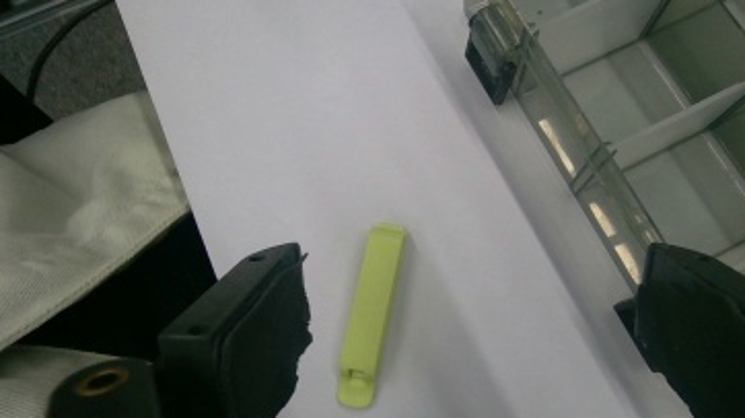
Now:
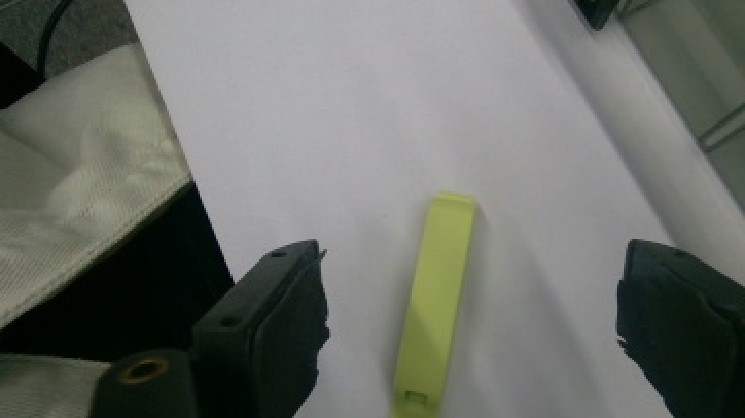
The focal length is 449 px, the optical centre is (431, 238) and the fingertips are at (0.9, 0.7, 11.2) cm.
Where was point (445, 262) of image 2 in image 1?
[379, 274]
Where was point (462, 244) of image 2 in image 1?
[393, 262]
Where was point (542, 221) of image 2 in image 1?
[456, 246]
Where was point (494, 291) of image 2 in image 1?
[418, 298]
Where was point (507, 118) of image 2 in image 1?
[432, 168]
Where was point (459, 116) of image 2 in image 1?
[396, 166]
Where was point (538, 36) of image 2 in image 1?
[456, 107]
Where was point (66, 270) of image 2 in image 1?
[91, 280]
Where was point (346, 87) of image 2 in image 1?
[313, 141]
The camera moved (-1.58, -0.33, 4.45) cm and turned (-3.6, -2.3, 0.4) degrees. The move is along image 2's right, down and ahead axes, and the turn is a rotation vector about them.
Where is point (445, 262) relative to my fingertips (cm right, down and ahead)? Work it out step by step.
In image 1: (379, 274)
Lens distortion: small
With the camera's turn undone = (379, 274) rotated by (3.6, 2.3, -0.4) degrees = (397, 246)
Disparity in x = 397 − 445 = -48 px
Pixels from centre = 397 − 431 = -34 px
Depth = (focal length × move right − pixels from centre × move ahead) ÷ disparity = (449 × (-1.58) − (-34) × 4.45) ÷ (-48) = (-709.42 − (-151.3)) ÷ (-48) = -558.12 ÷ (-48) = 11.6 cm
Right of the camera = (x − centre x) × depth ÷ focal length = (445 − 431) × 11.6 ÷ 449 = 0.4 cm
Down from the camera = (y − centre y) × depth ÷ focal length = (262 − 238) × 11.6 ÷ 449 = 0.6 cm
Offset = (right, down, depth) − fingertips = (0.4, 0.6, 11.6) − (0.9, 0.7, 11.2) = (-0.5, -0.1, 0.4) cm
Between the fingers? yes
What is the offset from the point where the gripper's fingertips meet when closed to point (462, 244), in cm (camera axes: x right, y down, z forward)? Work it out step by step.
In image 1: (393, 262)
Lens distortion: small
With the camera's turn undone = (393, 262) rotated by (3.6, 2.3, -0.4) degrees = (411, 234)
Disparity in x = 411 − 462 = -51 px
Pixels from centre = 411 − 431 = -20 px
Depth = (focal length × move right − pixels from centre × move ahead) ÷ disparity = (449 × (-1.58) − (-20) × 4.45) ÷ (-51) = (-709.42 − (-89)) ÷ (-51) = -620.42 ÷ (-51) = 12.2 cm
Right of the camera = (x − centre x) × depth ÷ focal length = (462 − 431) × 12.2 ÷ 449 = 0.8 cm
Down from the camera = (y − centre y) × depth ÷ focal length = (244 − 238) × 12.2 ÷ 449 = 0.2 cm
Offset = (right, down, depth) − fingertips = (0.8, 0.2, 12.2) − (0.9, 0.7, 11.2) = (-0.1, -0.5, 1.0) cm
Between the fingers? maybe
